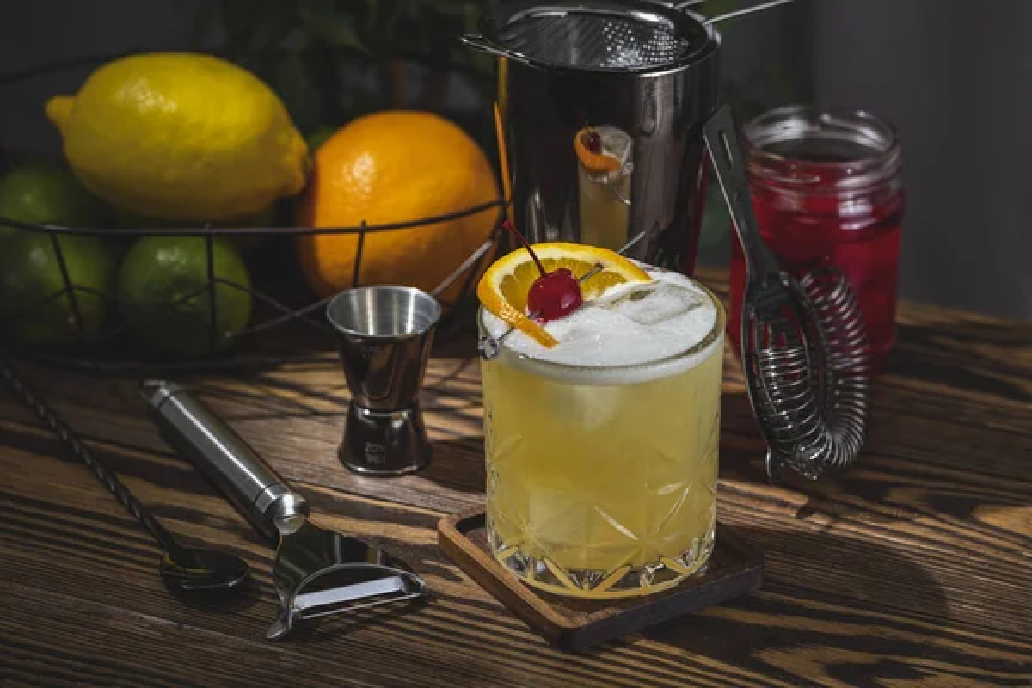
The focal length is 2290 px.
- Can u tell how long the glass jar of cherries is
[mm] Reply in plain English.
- Roughly 111 mm at its longest.
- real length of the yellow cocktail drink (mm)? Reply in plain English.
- Roughly 112 mm.
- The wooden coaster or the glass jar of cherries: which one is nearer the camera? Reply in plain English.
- That's the wooden coaster.
